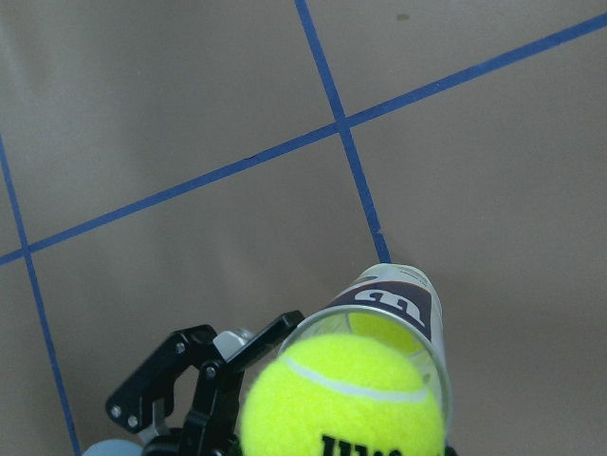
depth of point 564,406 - 35 cm
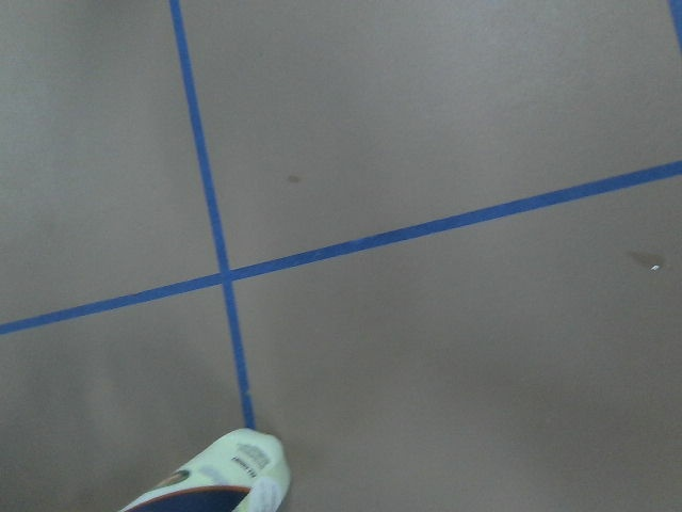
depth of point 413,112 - 41 cm
